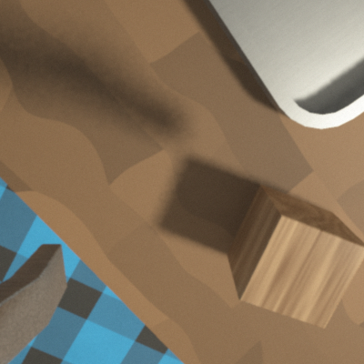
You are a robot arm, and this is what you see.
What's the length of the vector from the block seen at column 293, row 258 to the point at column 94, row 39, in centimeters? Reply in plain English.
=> Going straight from the block seen at column 293, row 258 to the point at column 94, row 39 covers 11.7 cm.
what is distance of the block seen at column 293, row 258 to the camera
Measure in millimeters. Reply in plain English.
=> Measured from the camera, the block seen at column 293, row 258 is 153 mm away.
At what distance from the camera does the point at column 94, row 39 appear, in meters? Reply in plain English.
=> The point at column 94, row 39 lies at roughly 0.165 m from the camera.
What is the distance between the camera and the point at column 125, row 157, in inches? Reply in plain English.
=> The distance between the lens and the point at column 125, row 157 is 7.1 in.
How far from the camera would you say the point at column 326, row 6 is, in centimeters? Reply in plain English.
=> The camera is separated from the point at column 326, row 6 by 16.0 cm.
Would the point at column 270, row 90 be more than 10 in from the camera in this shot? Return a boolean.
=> False
